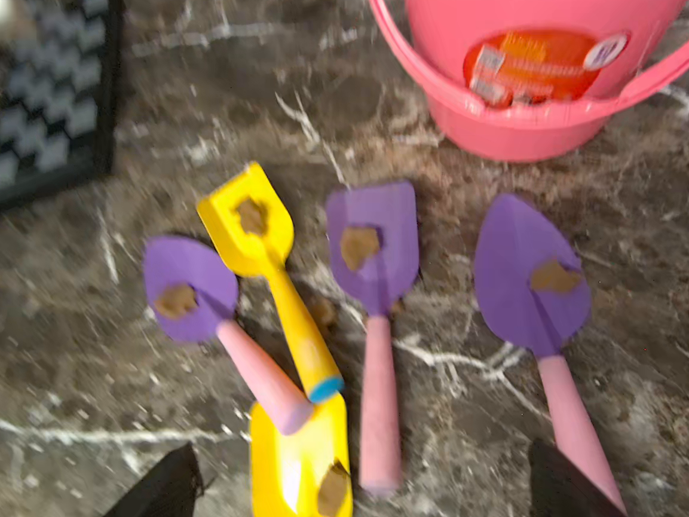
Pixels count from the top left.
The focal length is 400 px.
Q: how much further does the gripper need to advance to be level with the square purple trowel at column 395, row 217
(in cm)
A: 22.6 cm
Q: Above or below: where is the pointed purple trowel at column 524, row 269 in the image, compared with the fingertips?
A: Above
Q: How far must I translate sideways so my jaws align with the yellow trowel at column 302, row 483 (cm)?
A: 3.7 cm to the left
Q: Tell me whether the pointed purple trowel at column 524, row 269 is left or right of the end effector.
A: Right
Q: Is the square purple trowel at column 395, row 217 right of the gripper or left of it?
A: Right
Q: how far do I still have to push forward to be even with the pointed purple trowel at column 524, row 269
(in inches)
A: 7.5 in
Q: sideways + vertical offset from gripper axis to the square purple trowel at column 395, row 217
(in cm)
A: 2.9 cm to the right; 4.1 cm down
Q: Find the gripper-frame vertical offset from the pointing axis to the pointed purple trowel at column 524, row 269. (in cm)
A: 6.4 cm down
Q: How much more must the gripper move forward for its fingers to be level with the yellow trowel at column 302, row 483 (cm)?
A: 10.9 cm
